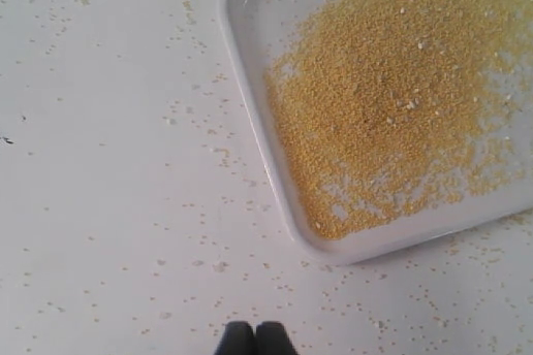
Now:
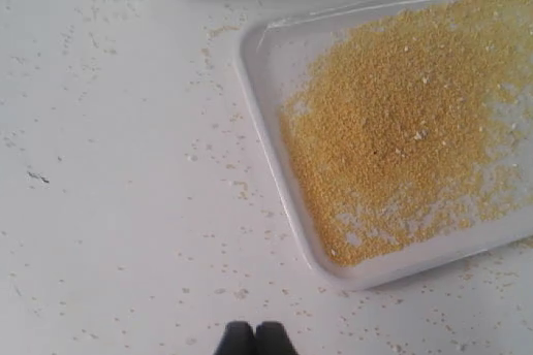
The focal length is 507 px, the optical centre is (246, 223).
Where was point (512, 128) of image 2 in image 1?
[507, 99]
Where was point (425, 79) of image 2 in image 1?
[420, 45]
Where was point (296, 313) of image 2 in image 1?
[278, 287]
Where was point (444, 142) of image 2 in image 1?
[437, 112]
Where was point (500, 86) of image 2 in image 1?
[497, 54]
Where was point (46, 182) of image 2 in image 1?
[10, 143]
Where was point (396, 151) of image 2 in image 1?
[387, 120]
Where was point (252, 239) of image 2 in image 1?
[233, 210]
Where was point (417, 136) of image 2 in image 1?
[410, 105]
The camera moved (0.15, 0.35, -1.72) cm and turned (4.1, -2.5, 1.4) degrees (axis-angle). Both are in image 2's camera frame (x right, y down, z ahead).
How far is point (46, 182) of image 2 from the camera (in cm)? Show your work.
In image 1: (10, 143)
Lens distortion: small
Corrected for the turn = (10, 143) rotated by (-4.1, 2.5, -1.4) degrees = (37, 186)
Disparity in x = 37 − 46 = -9 px, too small to triangulate
Estimated depth ≈ 31.4 cm
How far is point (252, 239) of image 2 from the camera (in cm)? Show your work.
In image 1: (233, 210)
Lens distortion: small
Corrected for the turn = (233, 210) rotated by (-4.1, 2.5, -1.4) degrees = (255, 246)
Disparity in y = 246 − 239 = 7 px, too small to triangulate
Estimated depth ≈ 32.0 cm
